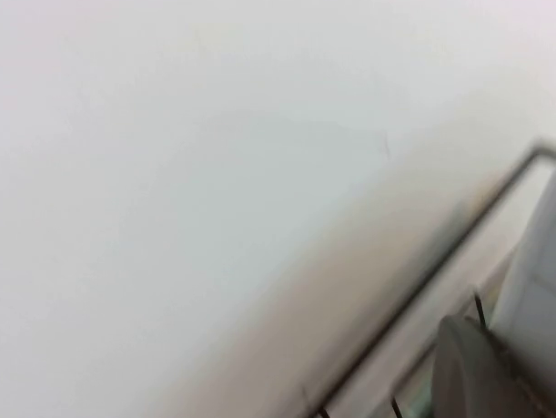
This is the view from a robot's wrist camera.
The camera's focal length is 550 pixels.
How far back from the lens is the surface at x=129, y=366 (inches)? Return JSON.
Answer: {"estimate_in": 11.0}
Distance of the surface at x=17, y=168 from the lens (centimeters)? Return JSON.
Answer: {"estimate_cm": 22.0}
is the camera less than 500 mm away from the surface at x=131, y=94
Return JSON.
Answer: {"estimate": true}
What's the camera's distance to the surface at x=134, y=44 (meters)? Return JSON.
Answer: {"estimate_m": 0.235}
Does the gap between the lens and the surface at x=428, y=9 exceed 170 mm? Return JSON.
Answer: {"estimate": true}
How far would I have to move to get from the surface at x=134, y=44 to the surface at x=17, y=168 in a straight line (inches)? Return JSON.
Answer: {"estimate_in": 2.7}
